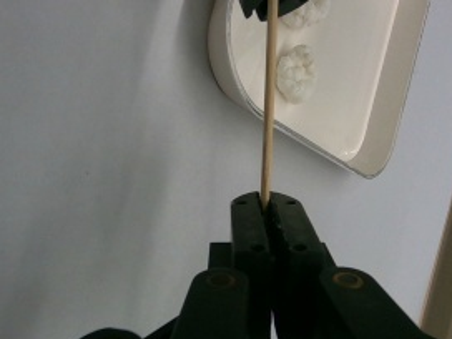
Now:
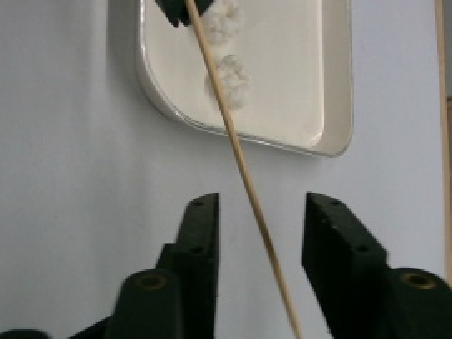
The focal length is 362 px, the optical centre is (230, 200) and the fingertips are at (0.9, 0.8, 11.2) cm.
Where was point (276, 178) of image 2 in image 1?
[307, 185]
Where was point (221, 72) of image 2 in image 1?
[290, 61]
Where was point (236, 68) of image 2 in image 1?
[306, 61]
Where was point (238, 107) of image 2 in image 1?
[295, 102]
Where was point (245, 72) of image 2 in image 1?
[313, 67]
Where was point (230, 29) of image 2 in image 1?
[312, 17]
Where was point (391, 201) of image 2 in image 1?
[396, 234]
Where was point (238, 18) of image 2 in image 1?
[323, 8]
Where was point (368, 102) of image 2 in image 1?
[405, 129]
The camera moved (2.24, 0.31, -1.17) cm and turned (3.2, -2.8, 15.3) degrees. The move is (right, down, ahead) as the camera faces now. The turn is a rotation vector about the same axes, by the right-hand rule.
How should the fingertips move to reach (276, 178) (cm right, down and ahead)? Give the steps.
In image 1: (307, 185)
Lens distortion: small
Without the rotation = (307, 185) rotated by (-3.2, 2.8, -15.3) degrees = (321, 183)
Parallax in x = 321 - 276 = 45 px
Pixels from centre = 321 - 230 = 91 px
Depth = (focal length * move right - pixels from centre * move ahead) / parallax = (362 * 2.24 - 91 * (-1.17)) / 45 = (810.88 - (-106.47)) / 45 = 917.35 / 45 = 20.4 cm
Right of the camera = (x - centre x) * depth / focal length = (276 - 230) * 20.4 / 362 = 2.6 cm
Down from the camera = (y - centre y) * depth / focal length = (178 - 200) * 20.4 / 362 = -1.2 cm
Offset = (right, down, depth) - fingertips = (2.6, -1.2, 20.4) - (0.9, 0.8, 11.2) = (1.7, -2.0, 9.2) cm
Between the fingers? no
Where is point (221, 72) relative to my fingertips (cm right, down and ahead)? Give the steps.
In image 1: (290, 61)
Lens distortion: small
Without the rotation = (290, 61) rotated by (-3.2, 2.8, -15.3) degrees = (271, 70)
Parallax in x = 271 - 221 = 50 px
Pixels from centre = 271 - 230 = 41 px
Depth = (focal length * move right - pixels from centre * move ahead) / parallax = (362 * 2.24 - 41 * (-1.17)) / 50 = (810.88 - (-47.97)) / 50 = 858.85 / 50 = 17.2 cm
Right of the camera = (x - centre x) * depth / focal length = (221 - 230) * 17.2 / 362 = -0.4 cm
Down from the camera = (y - centre y) * depth / focal length = (72 - 200) * 17.2 / 362 = -6.1 cm
Offset = (right, down, depth) - fingertips = (-0.4, -6.1, 17.2) - (0.9, 0.8, 11.2) = (-1.3, -6.9, 6.0) cm
Between the fingers? no
